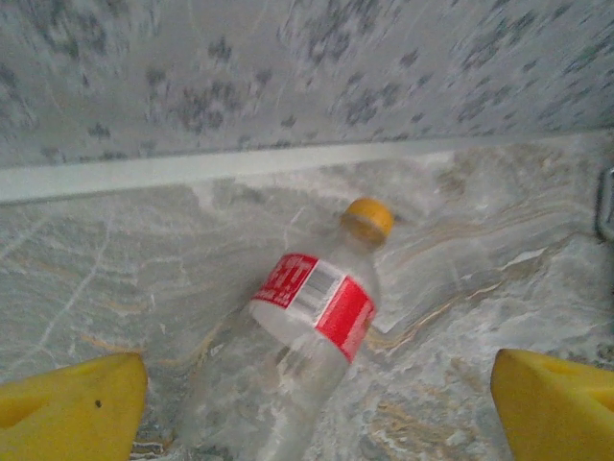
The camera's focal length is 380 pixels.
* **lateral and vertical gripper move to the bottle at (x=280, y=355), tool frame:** 1.6 centimetres to the left / 5.1 centimetres down
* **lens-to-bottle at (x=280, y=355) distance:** 16.9 centimetres
